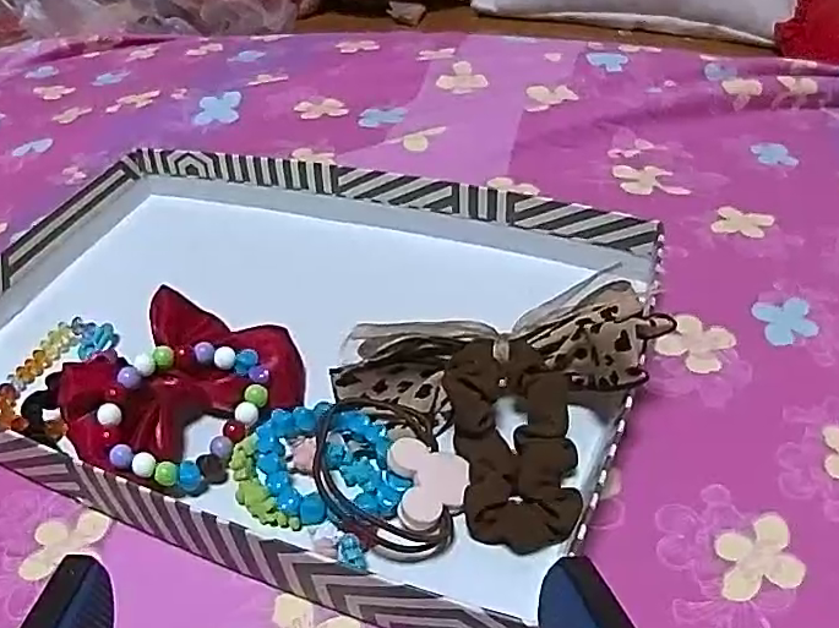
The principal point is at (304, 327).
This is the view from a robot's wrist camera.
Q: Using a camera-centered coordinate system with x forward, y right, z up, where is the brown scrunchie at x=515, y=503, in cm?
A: [25.4, 7.0, -4.4]
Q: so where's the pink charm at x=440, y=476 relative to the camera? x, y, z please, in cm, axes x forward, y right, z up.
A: [27.2, 4.6, -3.6]
